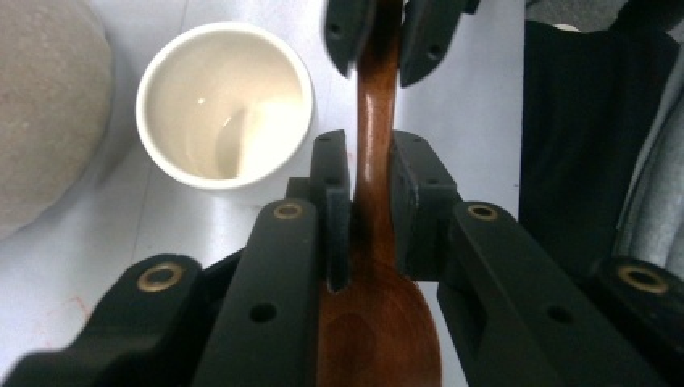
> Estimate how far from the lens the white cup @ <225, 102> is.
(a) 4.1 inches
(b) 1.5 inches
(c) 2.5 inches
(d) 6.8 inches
(d) 6.8 inches
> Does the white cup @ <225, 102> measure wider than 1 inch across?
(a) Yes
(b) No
(a) Yes
